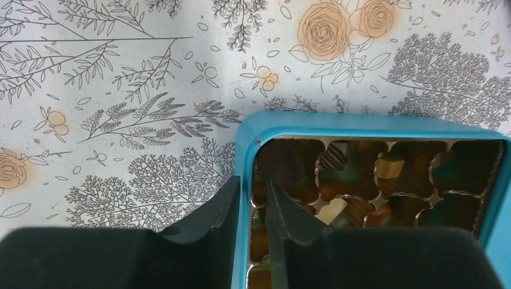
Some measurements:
Give me the depth of the blue box @ (267, 124). Use inches. Answer: 6.0
Is the robot's tool lined up with the blue box @ (267, 124), allowing 1.5 in of error? Answer: Yes.
